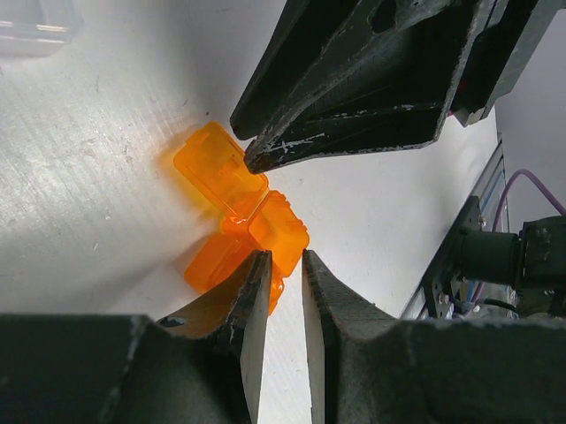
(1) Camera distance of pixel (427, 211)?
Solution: 359 millimetres
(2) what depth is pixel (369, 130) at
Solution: 146 millimetres
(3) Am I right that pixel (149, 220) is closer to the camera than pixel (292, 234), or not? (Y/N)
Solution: Y
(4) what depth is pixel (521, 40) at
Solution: 106 millimetres
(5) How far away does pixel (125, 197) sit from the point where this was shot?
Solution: 133 millimetres
